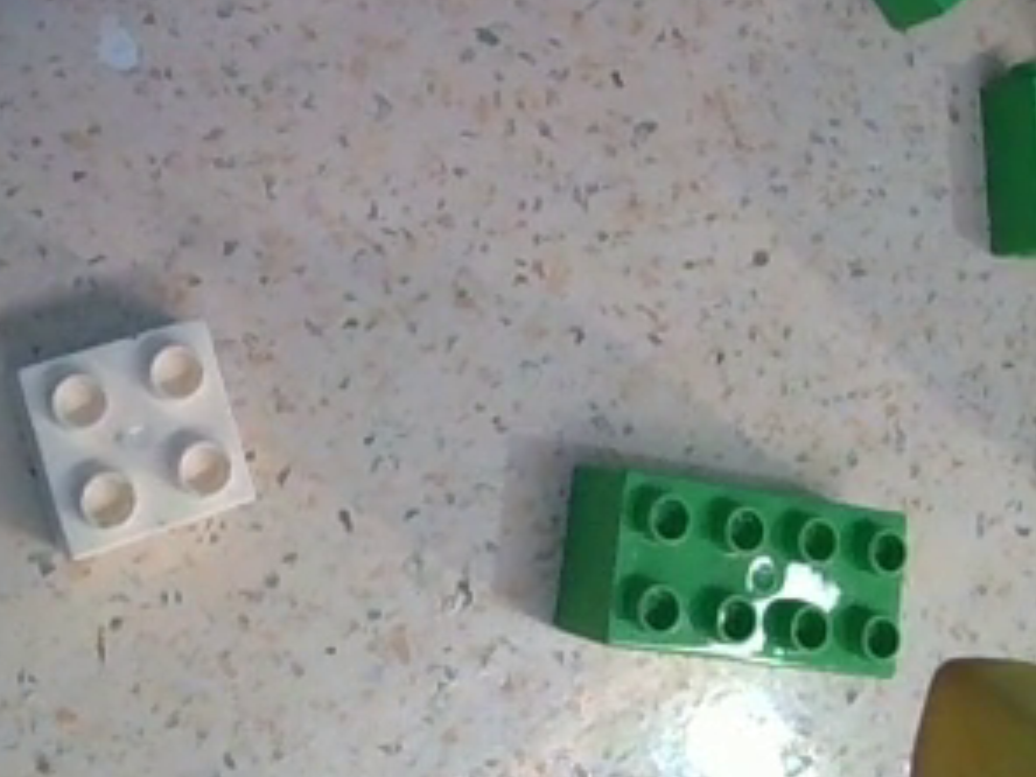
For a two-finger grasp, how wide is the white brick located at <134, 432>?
Looks like 3.1 cm.

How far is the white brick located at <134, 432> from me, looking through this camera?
Maybe 21.8 cm.

